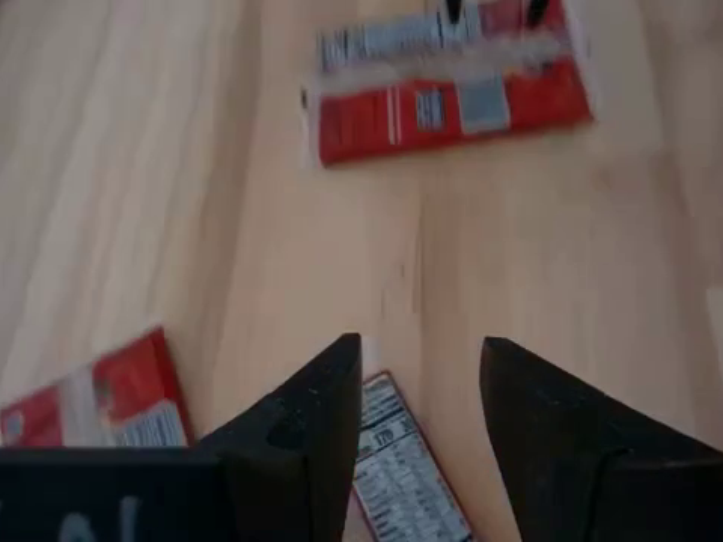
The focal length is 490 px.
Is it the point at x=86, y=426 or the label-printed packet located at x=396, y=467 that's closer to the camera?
Should be the label-printed packet located at x=396, y=467.

